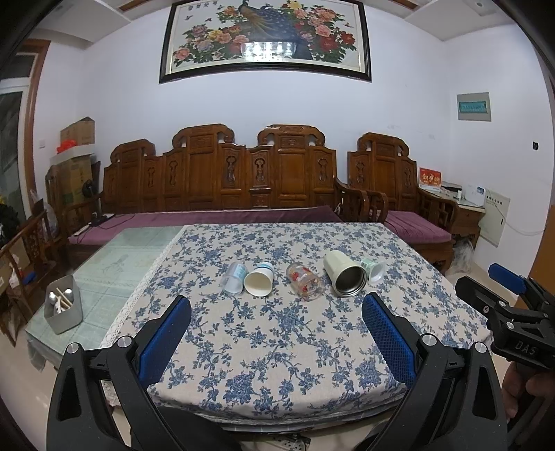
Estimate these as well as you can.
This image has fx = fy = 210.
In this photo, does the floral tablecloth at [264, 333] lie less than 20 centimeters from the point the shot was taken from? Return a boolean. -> false
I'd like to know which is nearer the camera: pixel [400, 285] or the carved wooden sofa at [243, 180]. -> The closer one is pixel [400, 285].
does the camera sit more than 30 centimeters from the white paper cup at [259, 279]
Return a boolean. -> true
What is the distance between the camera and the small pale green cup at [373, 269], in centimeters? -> 55.8 centimeters, roughly.
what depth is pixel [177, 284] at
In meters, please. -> It's roughly 0.549 meters from the lens.
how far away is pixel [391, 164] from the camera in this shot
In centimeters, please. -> Close to 157.9 centimeters.
